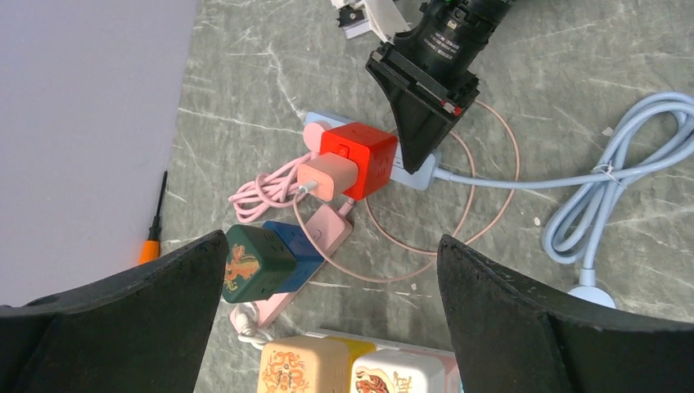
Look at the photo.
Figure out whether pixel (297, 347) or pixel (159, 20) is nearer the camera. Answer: Pixel (297, 347).
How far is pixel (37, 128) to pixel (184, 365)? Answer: Roughly 502 mm.
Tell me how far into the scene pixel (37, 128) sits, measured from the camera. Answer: Roughly 447 mm.
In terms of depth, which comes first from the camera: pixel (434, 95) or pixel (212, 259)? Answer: Pixel (212, 259).
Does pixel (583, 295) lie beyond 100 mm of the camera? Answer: Yep.
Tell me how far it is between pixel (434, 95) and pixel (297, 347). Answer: Roughly 246 mm.
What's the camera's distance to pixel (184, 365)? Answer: Roughly 110 mm.
